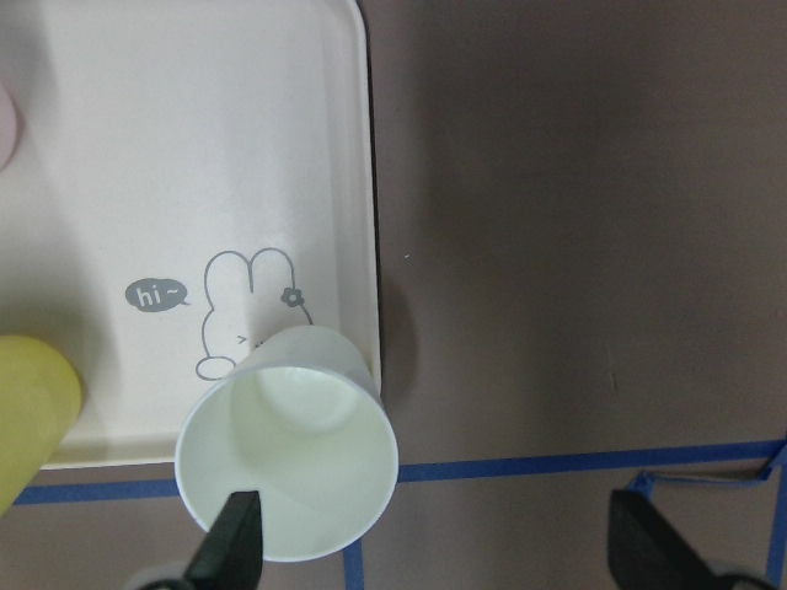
[request] Should the hand be moved left or right to match up with the tray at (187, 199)? Answer in a sentence.
[reply] To reach the tray, the hand has to go left.
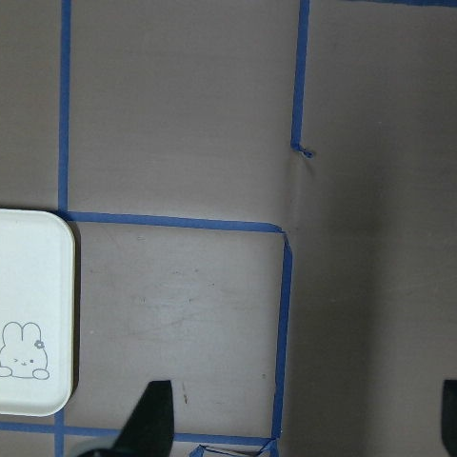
[request] Should the hand be moved left or right to match up with the bunny drawing? Answer in a sentence.
[reply] To reach the bunny drawing, the hand has to go left.
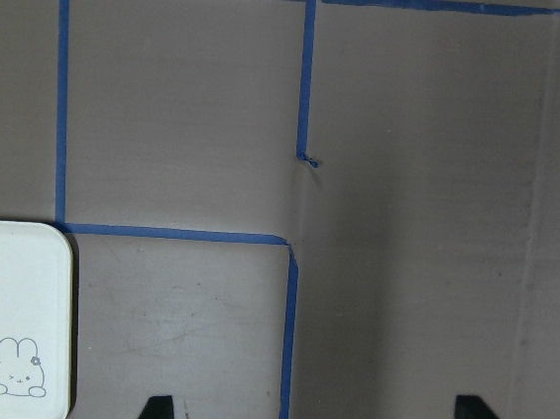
[request] Should the hand be moved left or right to match up with the bunny drawing? Answer in a sentence.
[reply] To reach the bunny drawing, the hand has to go left.
